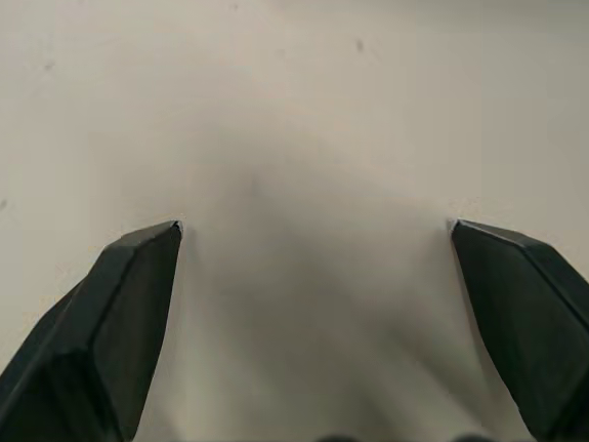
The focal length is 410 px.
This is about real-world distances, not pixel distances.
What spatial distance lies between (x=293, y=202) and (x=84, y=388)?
6.6 centimetres

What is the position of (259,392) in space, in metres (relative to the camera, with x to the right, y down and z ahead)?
(-0.008, 0.039, 0.091)

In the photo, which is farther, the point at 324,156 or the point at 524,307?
the point at 324,156

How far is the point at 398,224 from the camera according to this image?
104 mm

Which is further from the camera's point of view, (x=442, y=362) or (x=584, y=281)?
(x=442, y=362)

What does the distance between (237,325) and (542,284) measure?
2.53 inches

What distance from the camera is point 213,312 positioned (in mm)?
99

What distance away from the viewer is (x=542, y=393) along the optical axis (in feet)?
0.230

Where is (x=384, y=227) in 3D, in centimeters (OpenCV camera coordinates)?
(2.3, 0.2, 10.4)

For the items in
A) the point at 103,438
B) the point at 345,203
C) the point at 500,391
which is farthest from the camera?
the point at 345,203

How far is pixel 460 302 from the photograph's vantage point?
96 millimetres

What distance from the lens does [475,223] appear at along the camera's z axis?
99 mm

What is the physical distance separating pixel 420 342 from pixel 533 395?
25mm

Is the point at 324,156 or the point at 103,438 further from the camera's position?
the point at 324,156

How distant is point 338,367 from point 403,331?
0.017m

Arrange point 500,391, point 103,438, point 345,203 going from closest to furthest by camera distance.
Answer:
point 103,438 < point 500,391 < point 345,203

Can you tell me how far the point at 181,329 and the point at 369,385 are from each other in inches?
1.80

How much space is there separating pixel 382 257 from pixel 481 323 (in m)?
0.026

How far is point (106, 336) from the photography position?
0.202 feet

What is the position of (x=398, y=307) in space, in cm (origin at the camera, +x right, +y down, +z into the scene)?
(2.5, 2.0, 9.7)

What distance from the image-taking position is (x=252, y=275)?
0.102 metres

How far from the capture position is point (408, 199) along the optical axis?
0.107m

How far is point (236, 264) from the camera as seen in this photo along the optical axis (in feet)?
0.341
